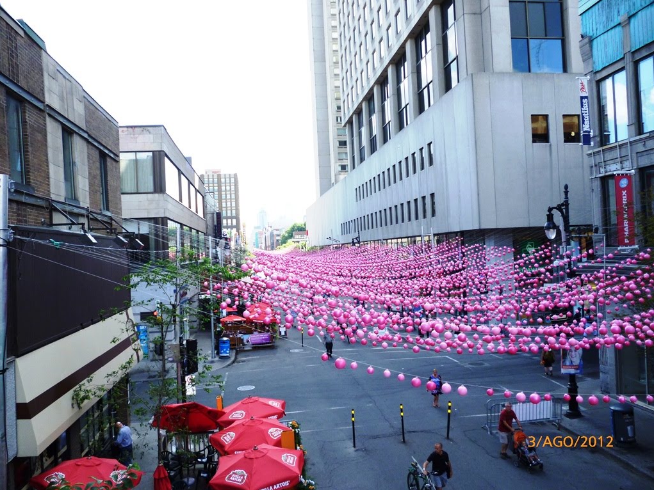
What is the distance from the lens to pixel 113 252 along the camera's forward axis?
13.7m

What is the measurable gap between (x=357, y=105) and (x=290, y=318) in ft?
163

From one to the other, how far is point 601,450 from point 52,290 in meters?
13.4

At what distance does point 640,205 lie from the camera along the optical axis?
607 inches

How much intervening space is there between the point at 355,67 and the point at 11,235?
5557cm

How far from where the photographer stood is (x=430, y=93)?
1409 inches

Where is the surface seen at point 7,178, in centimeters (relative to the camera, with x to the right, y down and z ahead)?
(-458, -95, 719)

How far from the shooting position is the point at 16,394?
7589mm

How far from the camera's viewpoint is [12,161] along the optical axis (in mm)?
9903

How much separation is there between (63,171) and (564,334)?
12084 millimetres

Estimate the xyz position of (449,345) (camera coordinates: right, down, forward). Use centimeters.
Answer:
(246, 200, 1004)

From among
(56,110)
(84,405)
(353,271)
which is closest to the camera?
(84,405)

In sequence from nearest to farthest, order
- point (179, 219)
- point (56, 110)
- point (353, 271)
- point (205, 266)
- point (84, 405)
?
point (84, 405) < point (56, 110) < point (205, 266) < point (353, 271) < point (179, 219)

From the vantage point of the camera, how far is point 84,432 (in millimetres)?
12566

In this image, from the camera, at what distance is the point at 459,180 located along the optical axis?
29245 mm

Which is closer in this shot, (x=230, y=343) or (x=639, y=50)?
(x=639, y=50)

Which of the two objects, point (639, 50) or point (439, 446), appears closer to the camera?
point (439, 446)

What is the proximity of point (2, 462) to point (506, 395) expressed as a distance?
8187 millimetres

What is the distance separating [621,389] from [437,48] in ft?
81.2

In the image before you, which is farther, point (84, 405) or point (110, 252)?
point (110, 252)

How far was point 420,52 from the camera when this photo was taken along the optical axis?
1490 inches

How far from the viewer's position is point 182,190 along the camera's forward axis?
121 feet

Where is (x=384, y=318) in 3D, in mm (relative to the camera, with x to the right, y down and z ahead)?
(1314, 1686, 11437)
